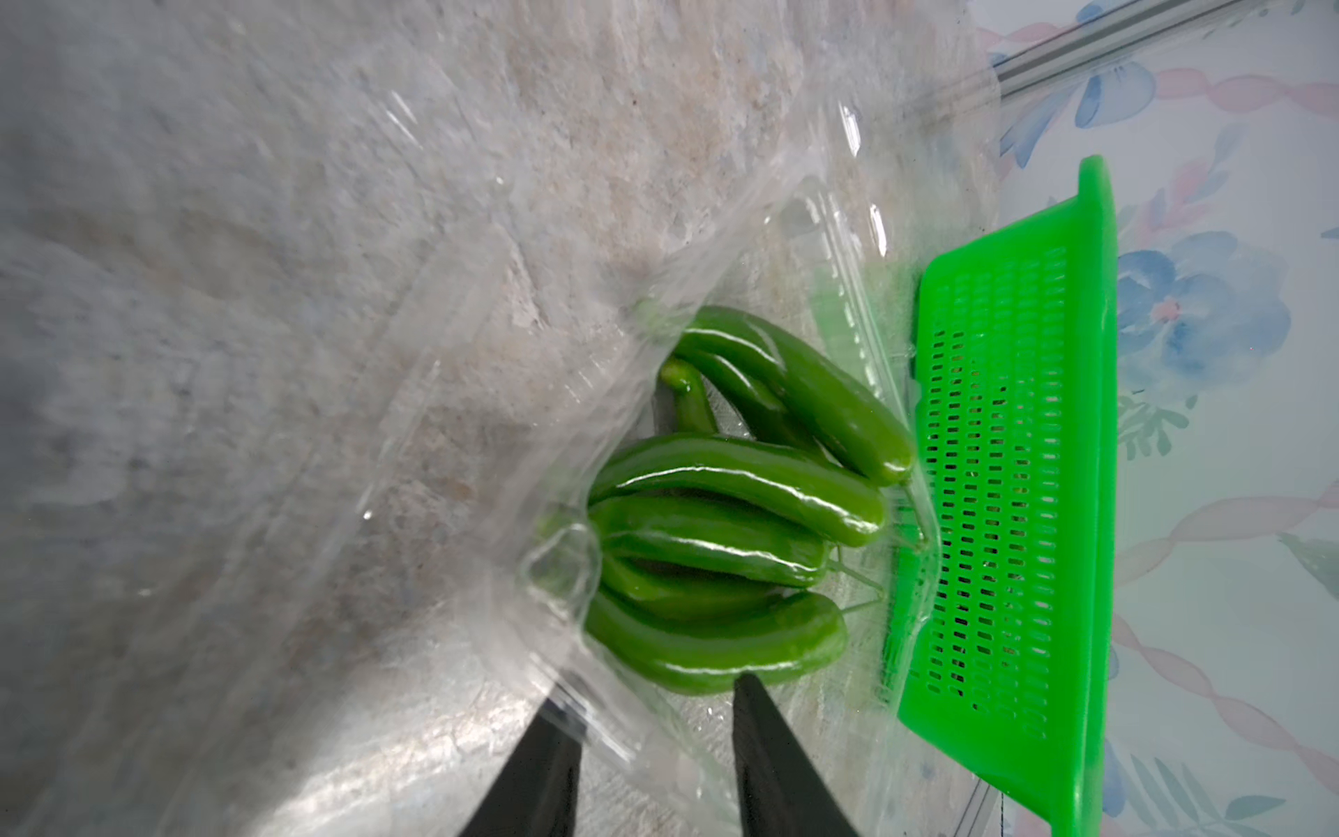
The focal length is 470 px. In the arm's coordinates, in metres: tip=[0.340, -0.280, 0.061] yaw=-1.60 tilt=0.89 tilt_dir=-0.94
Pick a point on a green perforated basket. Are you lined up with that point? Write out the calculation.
Green perforated basket: pixel (1014, 471)
Spot straight below the gripper: (542, 627)
Error right in the picture ~ 0.247 m
Error up in the picture ~ 0.031 m
Picture right, in the arm's axes = (cos(yaw), sin(yaw)) = (cos(-1.60), sin(-1.60)) = (-0.029, -1.000)
Picture up, in the arm's axes = (-sin(yaw), cos(yaw)) = (1.000, -0.029)
Move = error right * picture right + error up * picture up = 0.247 * (-0.029, -1.000) + 0.031 * (1.000, -0.029) = (0.024, -0.248) m
Goal = tip + move = (0.340, -0.280) + (0.024, -0.248) = (0.364, -0.528) m
Length of the move = sqrt(0.024**2 + (-0.248)**2) = 0.249 m
Lined up (within 0.02 m)? 0.249 >= 0.02, so no
